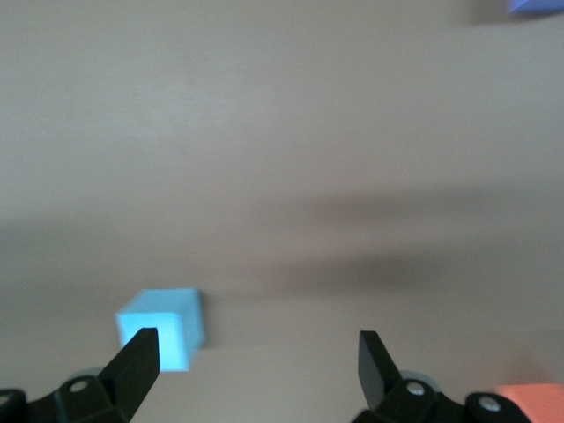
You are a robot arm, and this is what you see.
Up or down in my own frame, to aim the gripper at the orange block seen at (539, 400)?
down
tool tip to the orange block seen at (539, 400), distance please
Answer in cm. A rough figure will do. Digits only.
37
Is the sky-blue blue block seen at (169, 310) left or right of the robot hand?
left
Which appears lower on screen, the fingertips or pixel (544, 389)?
pixel (544, 389)
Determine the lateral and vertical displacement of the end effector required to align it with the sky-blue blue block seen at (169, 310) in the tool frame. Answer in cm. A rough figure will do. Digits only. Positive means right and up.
[-10, -5]
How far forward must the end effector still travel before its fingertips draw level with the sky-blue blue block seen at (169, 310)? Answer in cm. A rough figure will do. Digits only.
15
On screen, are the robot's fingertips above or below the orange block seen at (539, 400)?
above
